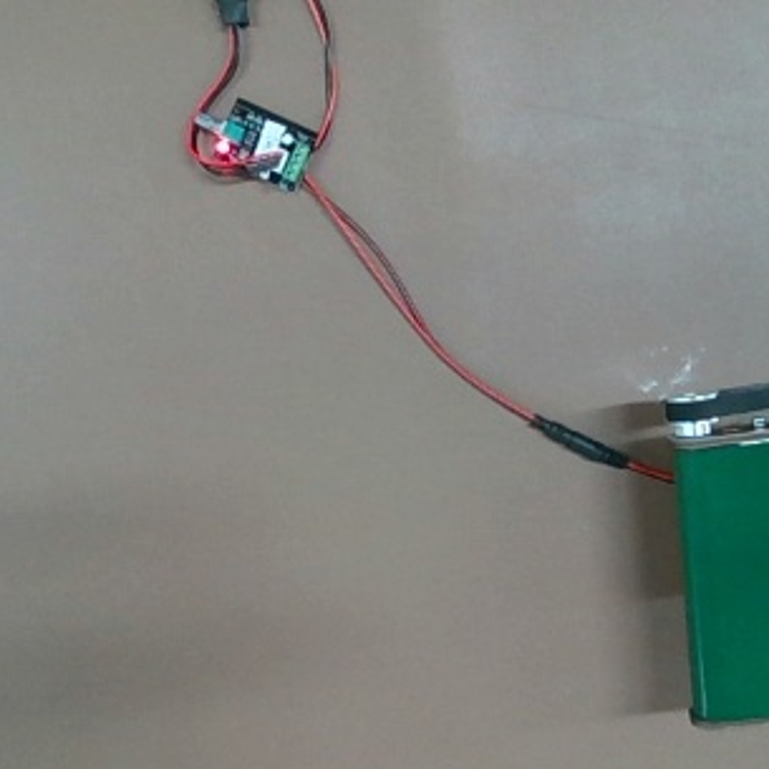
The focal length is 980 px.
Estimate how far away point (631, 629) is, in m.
0.583
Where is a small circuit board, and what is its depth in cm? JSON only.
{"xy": [268, 142], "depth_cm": 53.6}
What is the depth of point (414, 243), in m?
0.552
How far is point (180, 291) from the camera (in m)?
0.558
